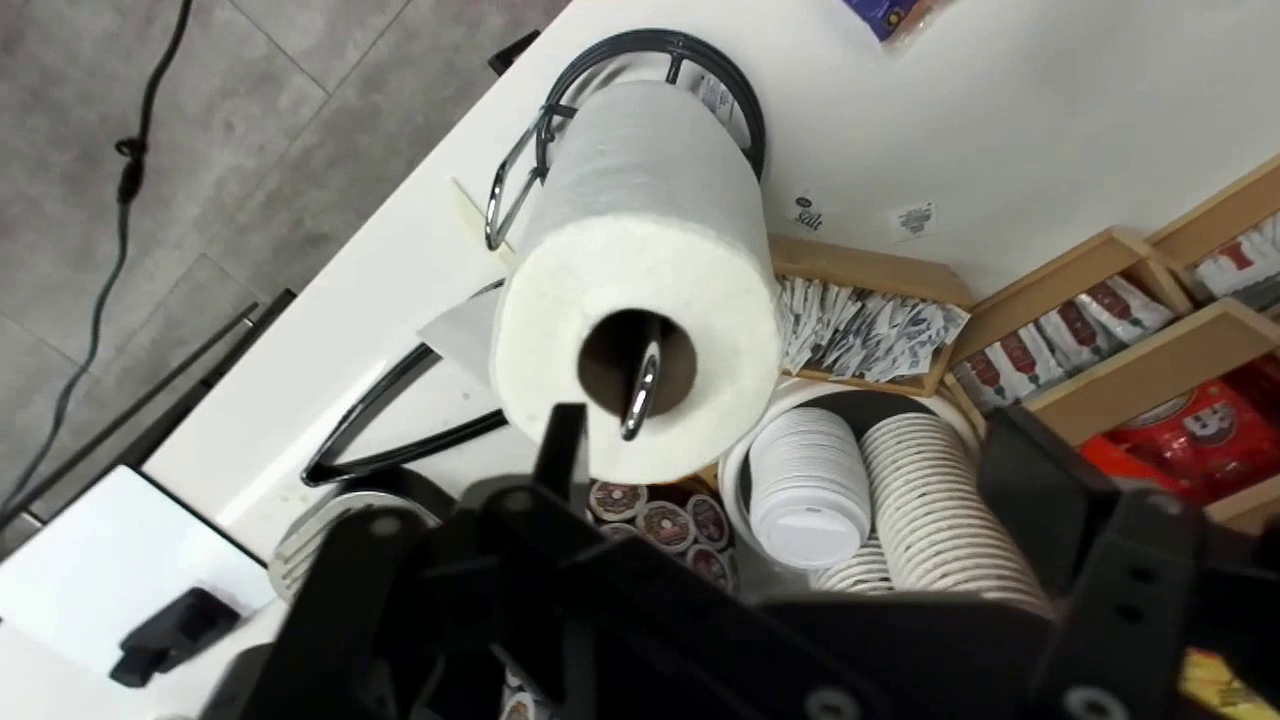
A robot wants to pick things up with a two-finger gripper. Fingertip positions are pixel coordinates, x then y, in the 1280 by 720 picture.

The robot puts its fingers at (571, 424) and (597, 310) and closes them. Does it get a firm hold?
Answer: No

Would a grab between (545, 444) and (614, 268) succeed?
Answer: No

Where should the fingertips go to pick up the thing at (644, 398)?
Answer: [[603, 369], [679, 390]]

